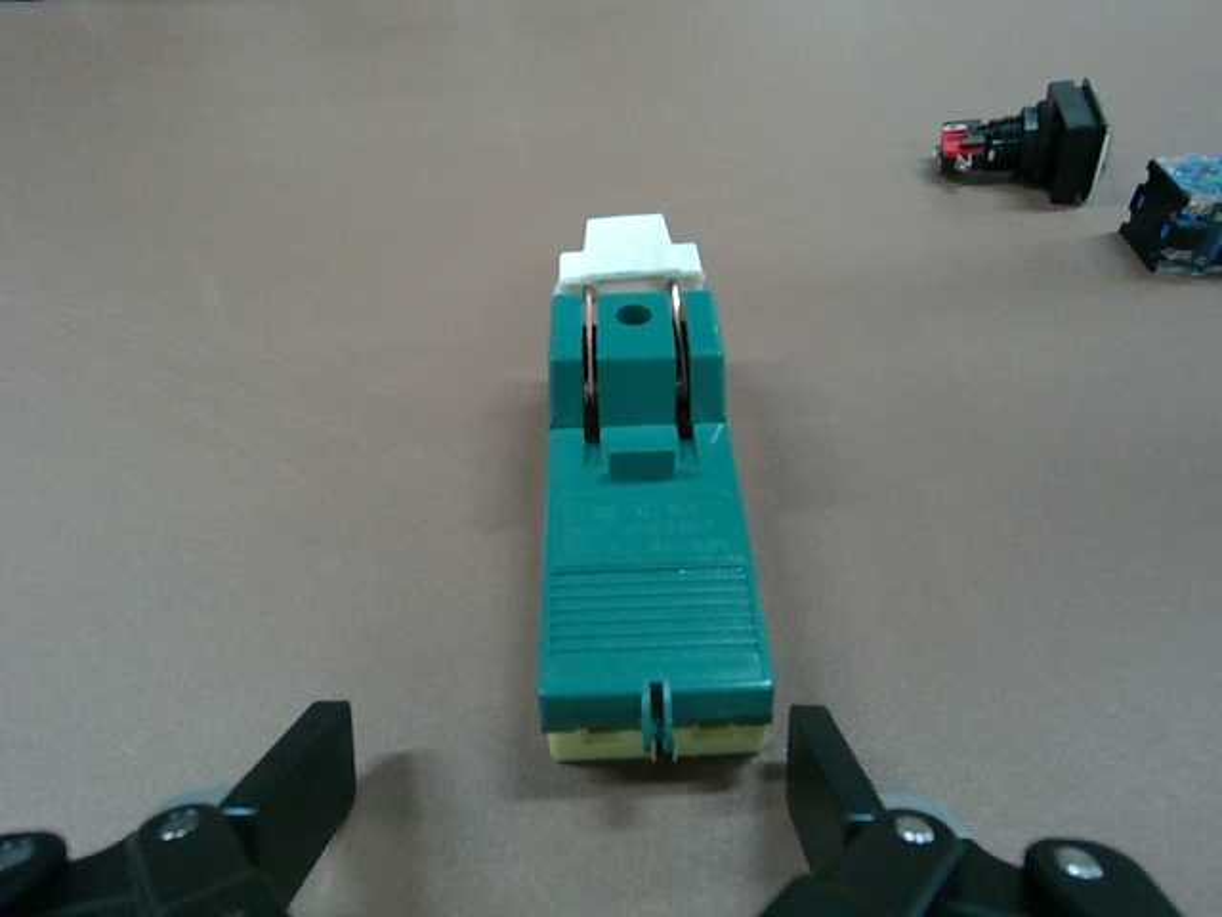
Query: What width must the gripper clear to close on the load switch? Answer in meters. No need to be exact. Just the number.
Result: 0.04
Query: Could you estimate how far the load switch is from the camera? Answer in meters. No need to be exact. Just the number.
Result: 0.15
